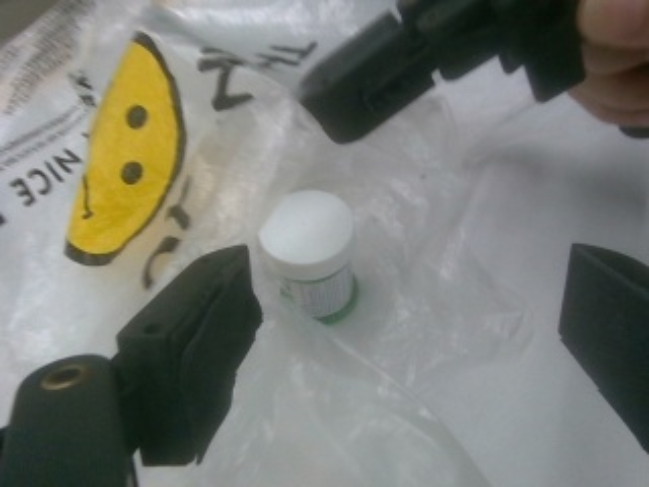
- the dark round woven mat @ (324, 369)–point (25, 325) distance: not in this picture
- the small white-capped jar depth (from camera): 18 cm
